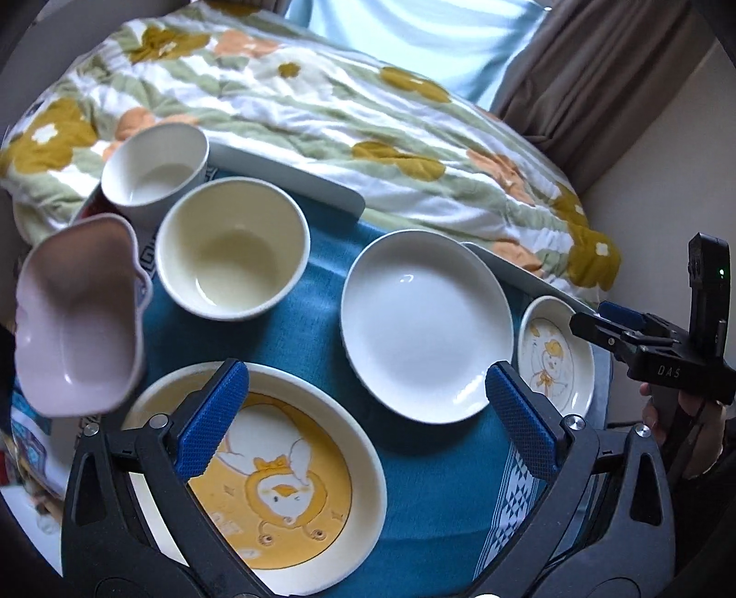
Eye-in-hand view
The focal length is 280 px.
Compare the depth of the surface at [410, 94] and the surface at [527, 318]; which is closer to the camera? The surface at [527, 318]
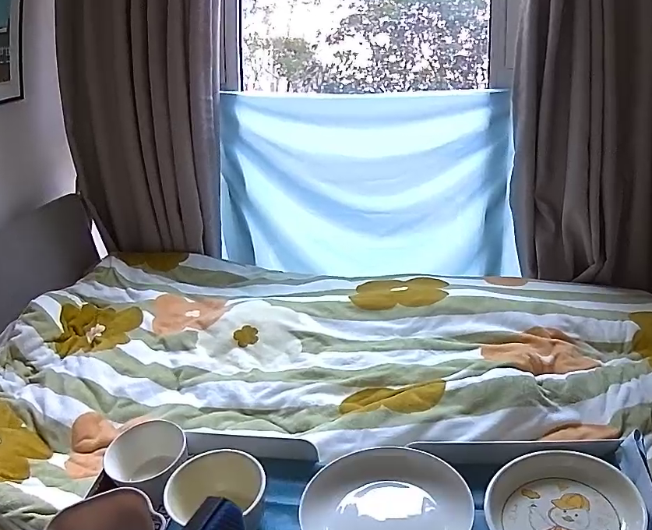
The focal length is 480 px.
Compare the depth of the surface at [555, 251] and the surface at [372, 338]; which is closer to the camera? The surface at [372, 338]
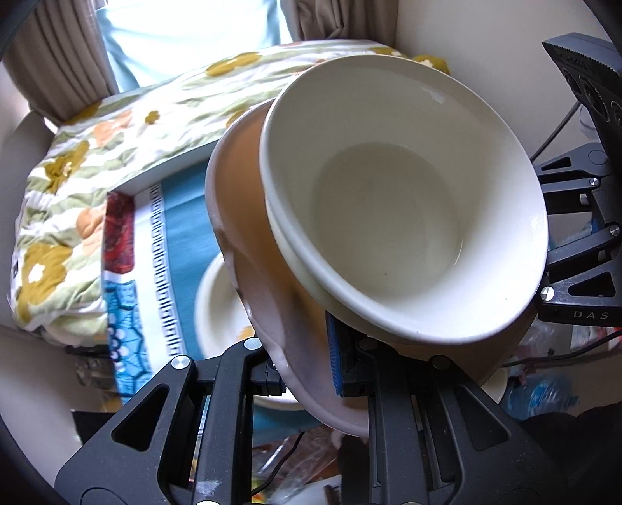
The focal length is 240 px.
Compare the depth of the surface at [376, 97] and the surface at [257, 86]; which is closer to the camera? The surface at [376, 97]
